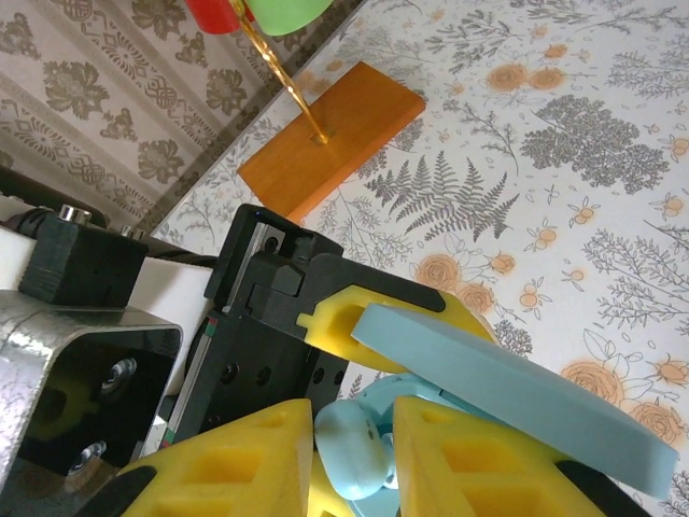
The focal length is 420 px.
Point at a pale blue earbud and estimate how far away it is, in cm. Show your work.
Location: (347, 453)
Edges: (331, 404), (375, 491)
Apparent size = sqrt((375 - 331)**2 + (491 - 404)**2) = 97 px
Actual size ~ 2.2 cm
Depth = focal length * actual size / apparent size = 420 * 2.2 / 97 = 9.5 cm
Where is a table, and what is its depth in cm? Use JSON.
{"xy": [561, 140], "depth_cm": 39.5}
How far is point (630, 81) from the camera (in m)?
0.394
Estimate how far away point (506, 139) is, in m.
0.418
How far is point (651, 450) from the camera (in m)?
0.061
